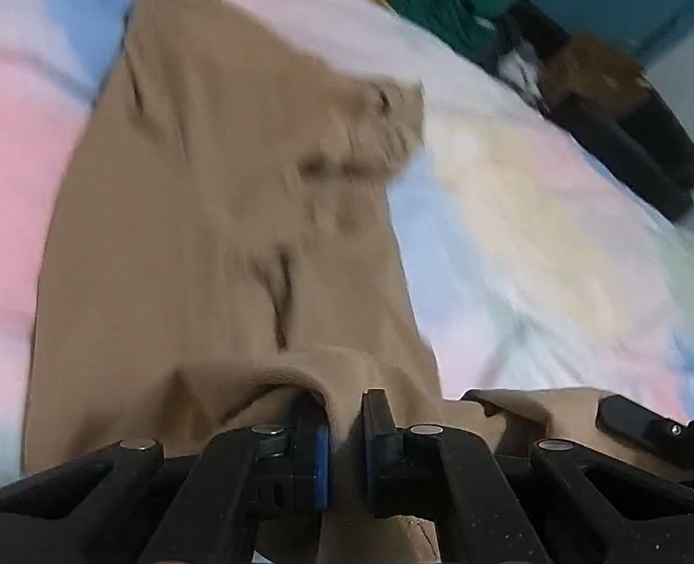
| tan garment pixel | <214, 216> |
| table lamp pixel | not in frame |
